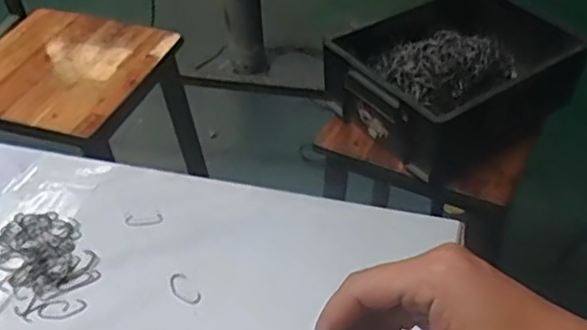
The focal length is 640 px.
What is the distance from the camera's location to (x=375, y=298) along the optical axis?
0.27 meters

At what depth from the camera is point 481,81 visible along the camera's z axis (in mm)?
905

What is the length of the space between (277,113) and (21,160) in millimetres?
1232

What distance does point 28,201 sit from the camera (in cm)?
66.0

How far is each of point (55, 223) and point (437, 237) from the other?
0.36m

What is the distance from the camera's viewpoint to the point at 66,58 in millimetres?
1127

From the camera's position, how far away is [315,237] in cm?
60.8

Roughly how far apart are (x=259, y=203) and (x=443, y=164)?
12.53 inches

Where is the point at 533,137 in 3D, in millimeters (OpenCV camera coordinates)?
(358, -42, 930)

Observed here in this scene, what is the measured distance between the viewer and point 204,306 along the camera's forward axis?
55.9 cm

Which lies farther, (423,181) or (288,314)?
(423,181)

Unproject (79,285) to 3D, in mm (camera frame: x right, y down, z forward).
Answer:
(-184, 107, 580)

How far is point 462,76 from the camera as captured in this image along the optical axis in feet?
2.94

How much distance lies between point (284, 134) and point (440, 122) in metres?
1.15

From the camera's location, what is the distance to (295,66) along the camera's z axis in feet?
7.08

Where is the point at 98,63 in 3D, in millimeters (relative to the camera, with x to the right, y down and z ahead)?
(-308, -159, 1110)

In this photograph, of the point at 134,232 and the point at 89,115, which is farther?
the point at 89,115

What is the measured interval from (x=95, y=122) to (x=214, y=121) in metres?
0.97

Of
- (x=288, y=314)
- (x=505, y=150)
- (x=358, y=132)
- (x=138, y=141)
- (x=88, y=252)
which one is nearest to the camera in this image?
(x=288, y=314)

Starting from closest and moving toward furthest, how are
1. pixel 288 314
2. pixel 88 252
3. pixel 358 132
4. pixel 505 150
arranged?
pixel 288 314, pixel 88 252, pixel 505 150, pixel 358 132

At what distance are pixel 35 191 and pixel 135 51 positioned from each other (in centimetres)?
49.1

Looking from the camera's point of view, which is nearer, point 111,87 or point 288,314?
point 288,314

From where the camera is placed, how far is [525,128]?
90.9 cm
